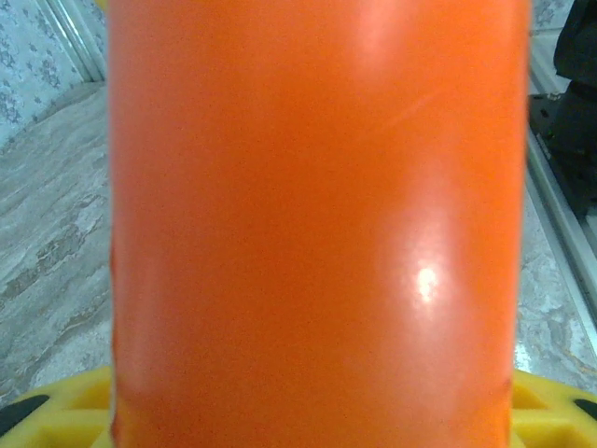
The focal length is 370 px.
### I need to know: is the spot at pixel (82, 140) nearer the camera than the orange bottle near (317, 224) is? Reply YES or NO.
NO

### How much is the distance from the spot at pixel (307, 202) to the spot at pixel (22, 186)? Report lengths in centimeters. Round it. Answer in a sentence.
As the crow flies, the spot at pixel (307, 202) to the spot at pixel (22, 186) is 58 cm.

### depth of the spot at pixel (22, 186)
Report lengths in centimeters. Round it. Tell me briefly.
The spot at pixel (22, 186) sits 48 cm from the camera.

### At what distance from the camera does the spot at pixel (37, 366) appear? Report lengths in centimeters. Round it. Answer in a sentence.
Seen from the camera, the spot at pixel (37, 366) lies at a depth of 30 cm.

### Of the spot at pixel (533, 26) and the spot at pixel (492, 150), which sits deeper in the scene? Answer in a sentence.
Between the spot at pixel (533, 26) and the spot at pixel (492, 150), the object deeper in the scene is the spot at pixel (533, 26).

